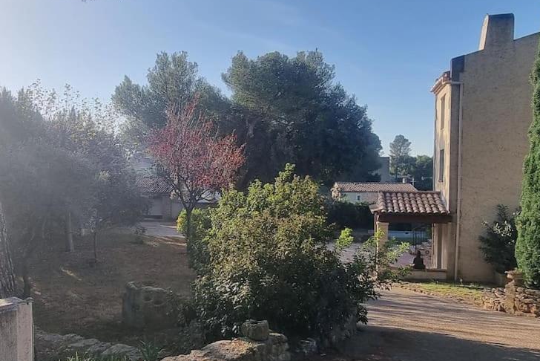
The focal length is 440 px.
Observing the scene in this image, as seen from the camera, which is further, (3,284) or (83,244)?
(83,244)

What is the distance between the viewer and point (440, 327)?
26.7 ft

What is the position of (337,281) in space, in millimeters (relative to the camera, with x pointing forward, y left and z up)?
(5731, -853, -1302)

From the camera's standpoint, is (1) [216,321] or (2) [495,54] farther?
(2) [495,54]

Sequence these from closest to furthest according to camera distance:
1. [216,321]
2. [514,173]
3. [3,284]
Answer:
[3,284] < [216,321] < [514,173]

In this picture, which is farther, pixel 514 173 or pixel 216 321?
pixel 514 173

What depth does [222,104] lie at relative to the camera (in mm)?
28125

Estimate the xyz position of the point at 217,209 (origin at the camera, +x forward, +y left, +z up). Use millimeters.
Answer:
(7352, 879, -491)

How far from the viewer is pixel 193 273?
12.8m

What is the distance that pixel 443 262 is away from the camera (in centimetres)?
1742

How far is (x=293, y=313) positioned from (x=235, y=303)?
83 cm

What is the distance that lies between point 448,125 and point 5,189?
48.8 ft

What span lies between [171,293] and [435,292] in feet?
32.6

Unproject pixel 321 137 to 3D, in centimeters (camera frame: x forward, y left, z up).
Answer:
(2823, -318, 269)

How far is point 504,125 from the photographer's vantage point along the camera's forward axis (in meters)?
16.6

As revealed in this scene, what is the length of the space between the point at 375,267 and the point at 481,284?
1146cm

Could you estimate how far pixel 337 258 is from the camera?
20.3ft

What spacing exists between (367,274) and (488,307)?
24.8 feet

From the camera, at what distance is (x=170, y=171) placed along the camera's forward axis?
52.1ft

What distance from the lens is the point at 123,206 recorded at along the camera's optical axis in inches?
583

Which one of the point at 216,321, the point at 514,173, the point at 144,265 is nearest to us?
the point at 216,321

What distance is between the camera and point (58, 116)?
54.9 feet

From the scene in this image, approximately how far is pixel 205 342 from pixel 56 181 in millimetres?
6180
